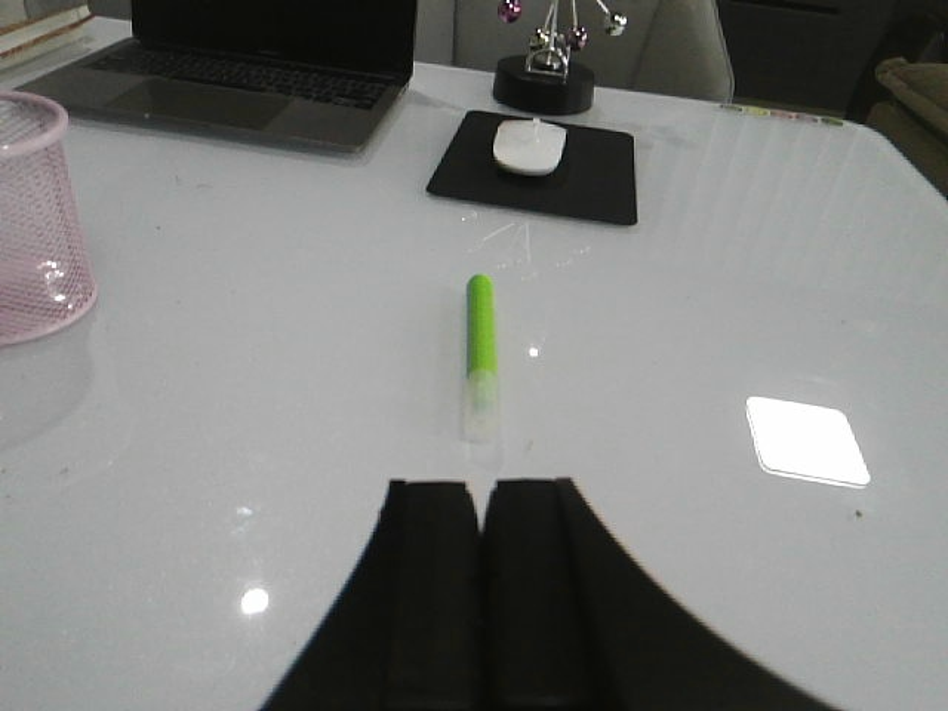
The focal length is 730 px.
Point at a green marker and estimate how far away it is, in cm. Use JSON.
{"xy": [482, 354], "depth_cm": 38.2}
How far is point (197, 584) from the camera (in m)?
0.27
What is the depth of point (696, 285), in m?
0.49
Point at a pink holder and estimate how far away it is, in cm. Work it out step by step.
Position in the image: (37, 215)
Edge pixels: (48, 99), (48, 334)
Size in pixels = 334 - 99 = 235 px
Physical size ≈ 11.8 cm
Distance from the camera = focal length · physical size / size in pixels = 730 · 11.8 / 235 = 36.7 cm
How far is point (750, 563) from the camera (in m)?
0.30
